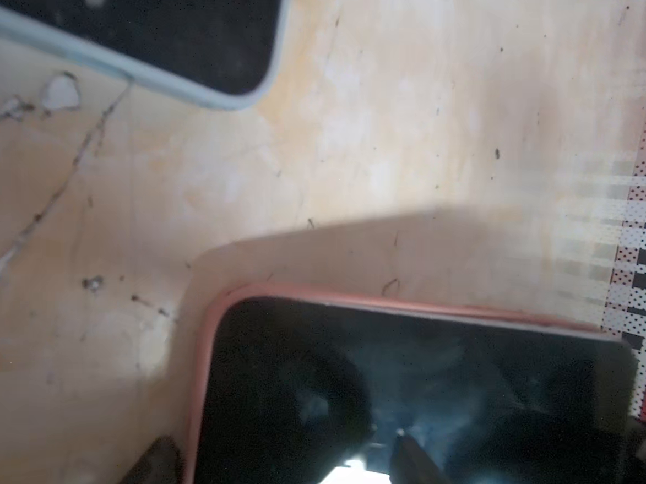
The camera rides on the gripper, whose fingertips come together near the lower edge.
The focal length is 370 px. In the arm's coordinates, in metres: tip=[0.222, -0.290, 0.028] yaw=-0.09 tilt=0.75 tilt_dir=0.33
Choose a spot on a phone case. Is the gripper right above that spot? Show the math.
Phone case: pixel (194, 408)
Where the gripper would land: (269, 454)
Offset right in the image ≈ -0.016 m
Offset up in the image ≈ 0.015 m
Image right, in the arm's axes = (cos(yaw), sin(yaw)) = (cos(-0.09), sin(-0.09)) = (0.996, -0.090)
Image up, in the arm's axes = (-sin(yaw), cos(yaw)) = (0.090, 0.996)
Move = offset right × image right + offset up × image up = -0.016 × (0.996, -0.090) + 0.015 × (0.090, 0.996) = (-0.015, 0.016) m
Target = tip + move = (0.222, -0.290) + (-0.015, 0.016) = (0.207, -0.274) m
Distance to move = √((-0.015)² + 0.016²) = 0.022 m
Lined up (within 0.02 m)? 0.022 ≥ 0.02, so no
